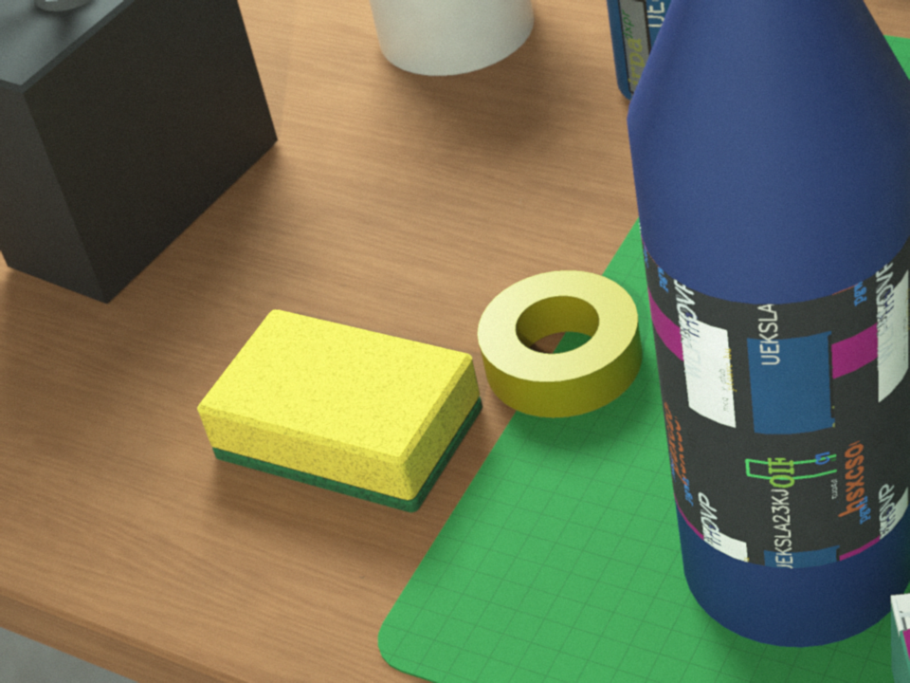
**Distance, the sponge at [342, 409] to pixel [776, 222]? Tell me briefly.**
approx 237 mm

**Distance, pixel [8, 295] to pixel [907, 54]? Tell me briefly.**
approx 405 mm

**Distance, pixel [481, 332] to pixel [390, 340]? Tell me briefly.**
approx 35 mm

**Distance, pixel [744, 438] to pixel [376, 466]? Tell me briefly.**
approx 165 mm

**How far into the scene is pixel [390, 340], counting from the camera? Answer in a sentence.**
The depth is 687 mm.

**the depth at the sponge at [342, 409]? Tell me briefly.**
Around 664 mm.

